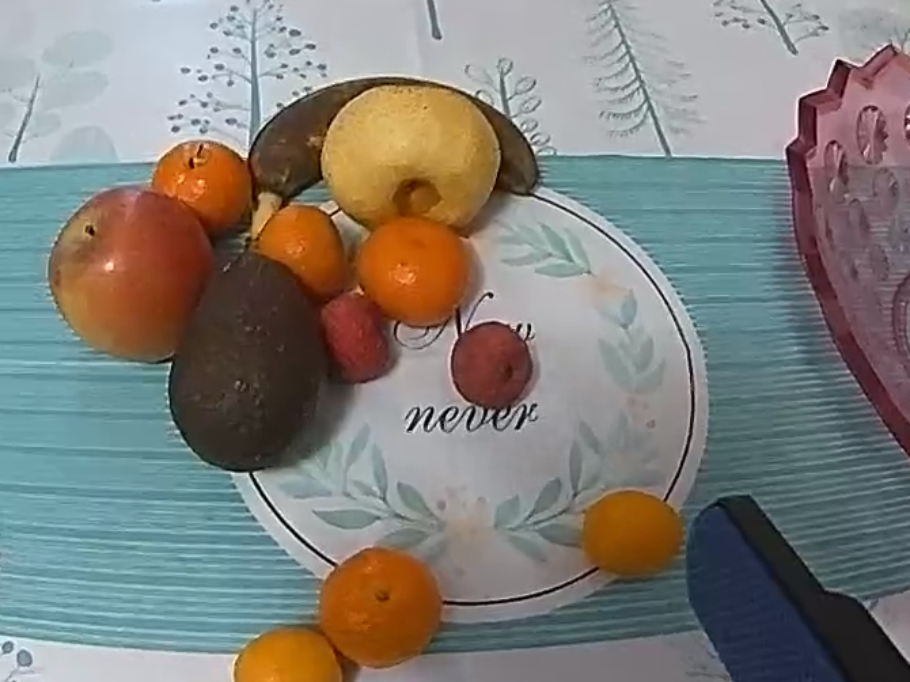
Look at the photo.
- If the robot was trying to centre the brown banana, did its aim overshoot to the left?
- no
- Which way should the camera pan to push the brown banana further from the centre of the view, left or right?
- right
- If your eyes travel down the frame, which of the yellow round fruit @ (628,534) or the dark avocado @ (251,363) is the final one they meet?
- the yellow round fruit
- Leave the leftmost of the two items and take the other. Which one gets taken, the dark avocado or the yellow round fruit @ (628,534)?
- the yellow round fruit
